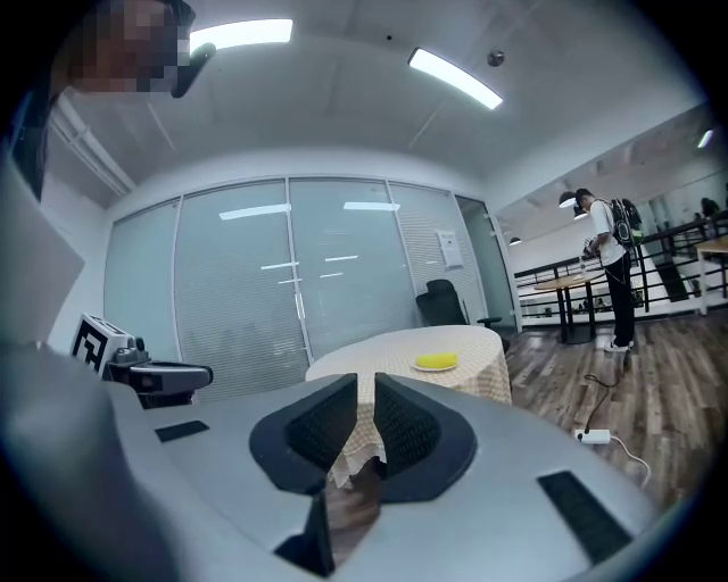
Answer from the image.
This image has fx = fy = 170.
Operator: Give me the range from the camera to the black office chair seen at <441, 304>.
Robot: Looks like 159.4cm.
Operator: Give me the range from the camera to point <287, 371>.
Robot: Looks like 120.2cm.
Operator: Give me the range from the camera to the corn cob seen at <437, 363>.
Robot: Looks like 52.4cm.
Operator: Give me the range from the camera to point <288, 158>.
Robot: Looks like 147.4cm.
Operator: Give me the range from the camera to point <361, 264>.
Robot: Looks like 155.0cm.
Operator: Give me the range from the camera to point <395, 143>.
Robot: Looks like 201.3cm.
